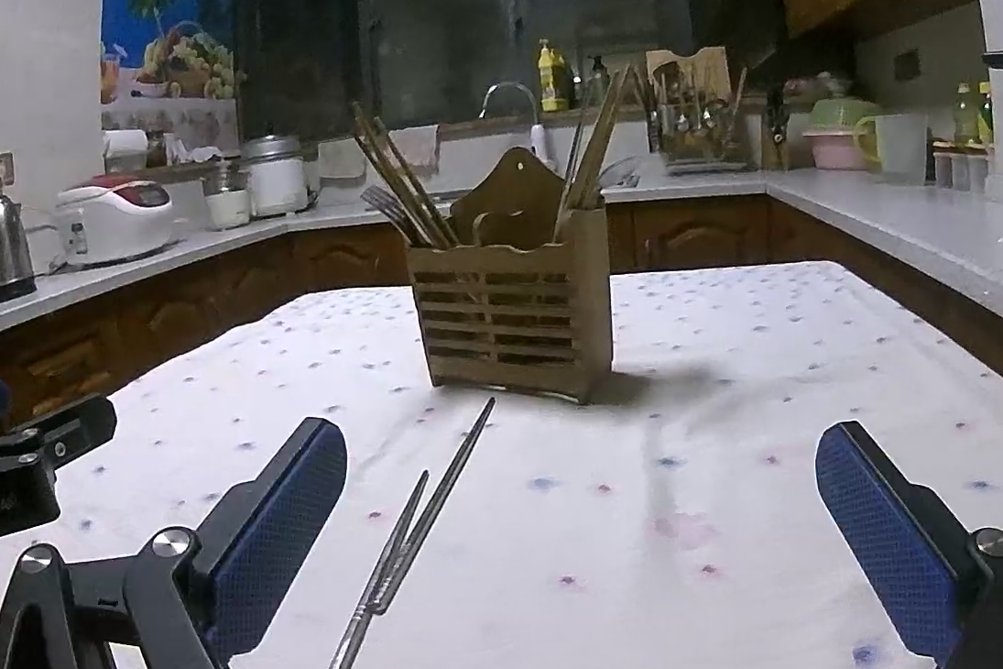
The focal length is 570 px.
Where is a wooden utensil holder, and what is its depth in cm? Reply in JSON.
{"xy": [507, 318], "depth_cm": 40.8}
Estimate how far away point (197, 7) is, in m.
1.846
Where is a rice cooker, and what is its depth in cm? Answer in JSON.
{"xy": [110, 219], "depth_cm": 99.7}
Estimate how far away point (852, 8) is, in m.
1.286
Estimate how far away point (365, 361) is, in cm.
50.5
